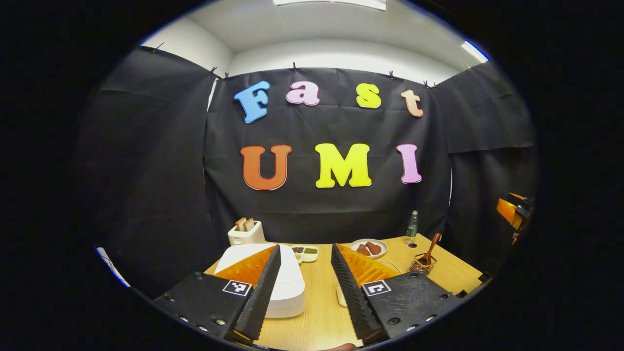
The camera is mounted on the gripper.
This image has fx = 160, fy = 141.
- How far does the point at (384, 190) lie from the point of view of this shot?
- Estimated at 84.9 cm.
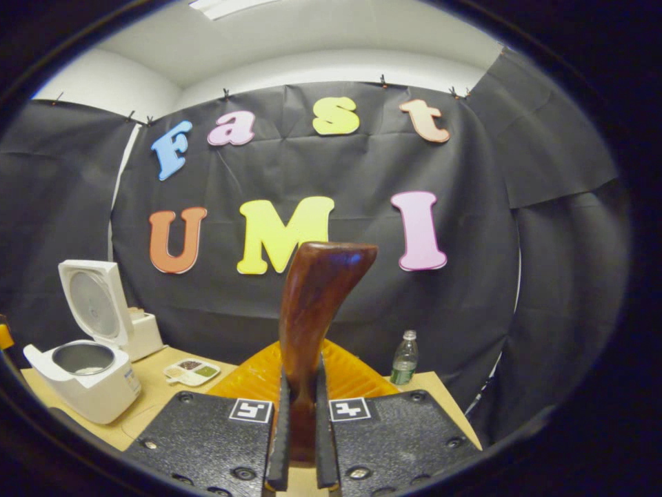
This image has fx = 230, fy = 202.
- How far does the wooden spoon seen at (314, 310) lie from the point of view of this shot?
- Estimated at 8.0 cm.
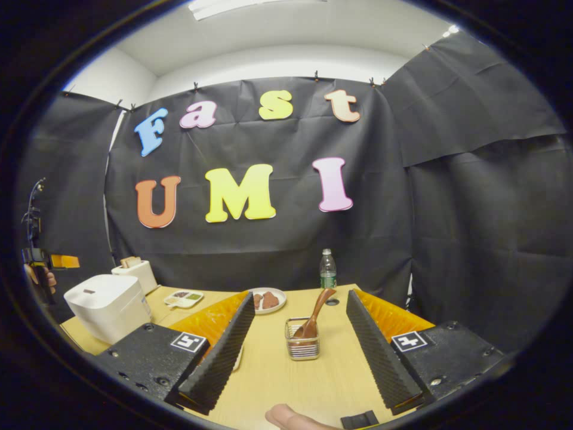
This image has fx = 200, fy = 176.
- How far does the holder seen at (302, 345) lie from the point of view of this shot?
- Estimated at 34.3 cm.
